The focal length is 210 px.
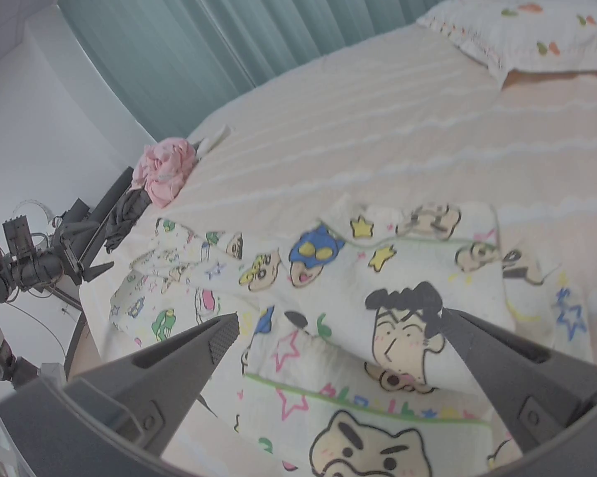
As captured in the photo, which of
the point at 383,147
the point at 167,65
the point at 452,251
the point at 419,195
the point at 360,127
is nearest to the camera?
the point at 452,251

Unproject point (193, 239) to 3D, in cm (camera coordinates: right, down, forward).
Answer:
(-16.7, 0.4, 33.2)

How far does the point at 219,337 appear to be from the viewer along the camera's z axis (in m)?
0.085

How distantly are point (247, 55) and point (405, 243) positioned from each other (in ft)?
5.659

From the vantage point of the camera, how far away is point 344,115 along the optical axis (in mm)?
335

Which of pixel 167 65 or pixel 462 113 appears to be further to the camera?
pixel 167 65

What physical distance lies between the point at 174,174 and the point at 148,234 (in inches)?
7.47

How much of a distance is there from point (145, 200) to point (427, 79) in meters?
0.919

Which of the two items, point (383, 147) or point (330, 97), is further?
point (330, 97)

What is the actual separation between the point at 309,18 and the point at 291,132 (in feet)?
3.959

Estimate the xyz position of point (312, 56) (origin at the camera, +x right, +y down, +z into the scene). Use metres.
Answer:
(0.052, -1.180, 1.106)

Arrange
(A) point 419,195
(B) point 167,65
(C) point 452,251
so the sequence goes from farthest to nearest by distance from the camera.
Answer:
(B) point 167,65 > (A) point 419,195 > (C) point 452,251

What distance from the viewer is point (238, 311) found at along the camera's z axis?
0.661 feet

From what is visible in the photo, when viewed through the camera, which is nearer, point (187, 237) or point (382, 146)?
point (382, 146)

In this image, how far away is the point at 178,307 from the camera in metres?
0.252

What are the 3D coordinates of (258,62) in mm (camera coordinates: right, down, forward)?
(-336, -1223, 1227)

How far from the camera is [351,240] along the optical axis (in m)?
0.182

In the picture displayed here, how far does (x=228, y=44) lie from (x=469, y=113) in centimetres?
171.3

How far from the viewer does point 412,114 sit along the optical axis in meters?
0.239

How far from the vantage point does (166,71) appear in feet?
4.588

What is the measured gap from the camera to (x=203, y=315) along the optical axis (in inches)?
8.68

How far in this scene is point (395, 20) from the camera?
0.772 m

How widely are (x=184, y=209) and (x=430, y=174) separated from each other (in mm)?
481
